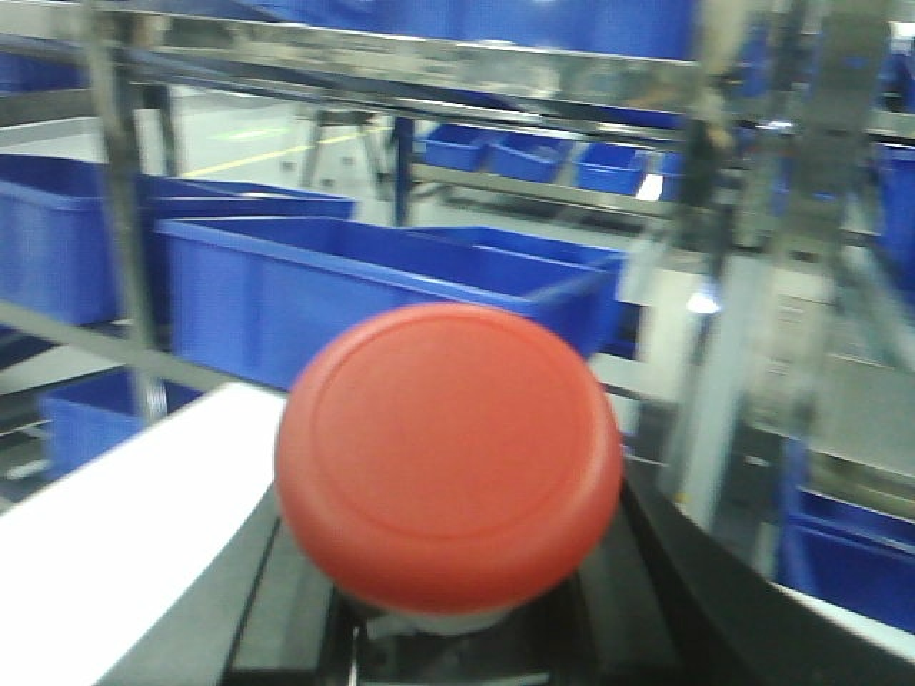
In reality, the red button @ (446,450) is four centimetres wide.
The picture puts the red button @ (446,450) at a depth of eight centimetres.
